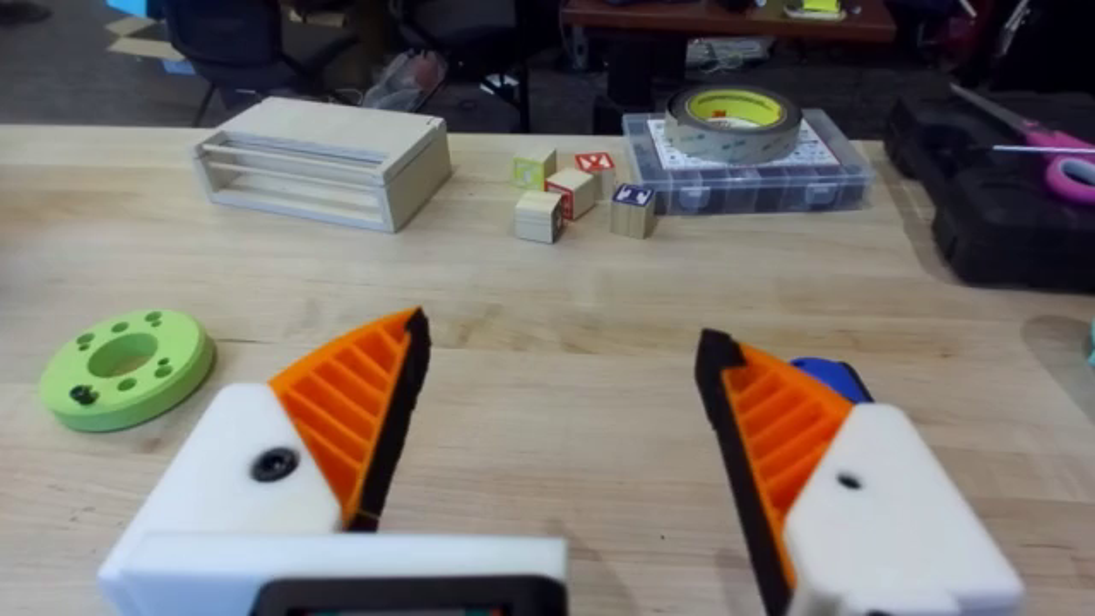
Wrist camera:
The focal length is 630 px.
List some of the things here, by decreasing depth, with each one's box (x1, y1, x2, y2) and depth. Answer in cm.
- blue object: [161, 60, 197, 75], 283.8 cm
- black office chair: [163, 0, 356, 127], 195.1 cm
- tape roll: [666, 86, 802, 164], 56.5 cm
- wooden alphabet block: [512, 145, 556, 190], 54.1 cm
- wooden alphabet block: [575, 152, 616, 200], 52.6 cm
- wooden box: [193, 98, 452, 233], 52.1 cm
- clear plastic organizer box: [623, 110, 874, 216], 50.4 cm
- wooden alphabet block: [546, 168, 597, 221], 50.1 cm
- wooden alphabet block: [609, 183, 655, 240], 48.0 cm
- wooden alphabet block: [515, 192, 563, 243], 47.7 cm
- black plastic case: [885, 94, 1095, 293], 41.1 cm
- green round disc: [39, 310, 214, 431], 38.8 cm
- blue object: [790, 358, 874, 404], 33.4 cm

